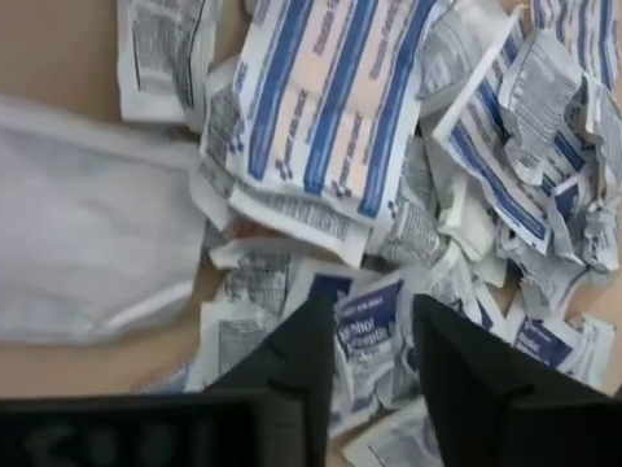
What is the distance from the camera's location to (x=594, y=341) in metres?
0.210

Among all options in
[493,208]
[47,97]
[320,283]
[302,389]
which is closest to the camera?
[302,389]

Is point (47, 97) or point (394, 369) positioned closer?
point (47, 97)

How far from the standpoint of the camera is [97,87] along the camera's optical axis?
0.109 meters

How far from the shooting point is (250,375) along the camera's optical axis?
6.4cm

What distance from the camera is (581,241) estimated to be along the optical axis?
6.83 inches

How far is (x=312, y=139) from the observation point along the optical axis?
0.380 feet

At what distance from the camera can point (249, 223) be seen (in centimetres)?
12.2

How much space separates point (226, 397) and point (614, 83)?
0.230m

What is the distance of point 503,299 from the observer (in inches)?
7.07

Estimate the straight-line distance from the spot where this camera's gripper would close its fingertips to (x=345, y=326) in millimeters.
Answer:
35

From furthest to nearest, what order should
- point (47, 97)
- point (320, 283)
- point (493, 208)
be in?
point (493, 208)
point (320, 283)
point (47, 97)

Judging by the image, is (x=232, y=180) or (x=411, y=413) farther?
(x=411, y=413)

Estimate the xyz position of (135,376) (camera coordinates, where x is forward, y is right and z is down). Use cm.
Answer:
(12.4, -5.1, 4.2)

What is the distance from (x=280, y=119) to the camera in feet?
0.372

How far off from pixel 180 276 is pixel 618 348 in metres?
0.250

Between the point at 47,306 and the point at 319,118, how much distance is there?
0.085m

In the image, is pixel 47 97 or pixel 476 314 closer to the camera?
pixel 47 97

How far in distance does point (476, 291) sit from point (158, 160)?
127 mm

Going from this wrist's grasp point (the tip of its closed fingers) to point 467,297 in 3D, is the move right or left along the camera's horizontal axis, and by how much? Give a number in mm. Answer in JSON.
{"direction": "right", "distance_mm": 44}

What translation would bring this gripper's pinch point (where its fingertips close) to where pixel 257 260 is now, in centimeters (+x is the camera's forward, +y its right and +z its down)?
(1.7, -3.3, -1.2)

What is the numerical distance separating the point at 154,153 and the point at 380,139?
0.062 meters

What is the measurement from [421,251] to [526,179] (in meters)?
0.052

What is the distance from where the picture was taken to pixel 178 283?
0.386 feet

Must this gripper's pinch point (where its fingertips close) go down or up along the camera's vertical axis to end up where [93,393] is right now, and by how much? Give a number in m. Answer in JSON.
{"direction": "down", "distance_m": 0.026}

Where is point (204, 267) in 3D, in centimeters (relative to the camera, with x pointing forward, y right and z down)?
(12.5, -3.1, 1.0)

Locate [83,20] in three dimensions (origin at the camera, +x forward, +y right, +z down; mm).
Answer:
(107, -56, -52)
